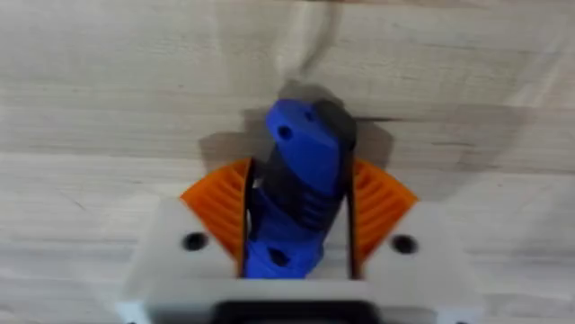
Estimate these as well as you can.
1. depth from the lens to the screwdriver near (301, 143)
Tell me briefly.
6.6 inches.
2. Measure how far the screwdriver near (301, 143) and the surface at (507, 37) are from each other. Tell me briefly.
About 4.2 inches apart.
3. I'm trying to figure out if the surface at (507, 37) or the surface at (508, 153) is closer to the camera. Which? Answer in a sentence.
I'd say the surface at (507, 37).
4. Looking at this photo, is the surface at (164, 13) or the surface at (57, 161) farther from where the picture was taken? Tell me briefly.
Farther: the surface at (57, 161)
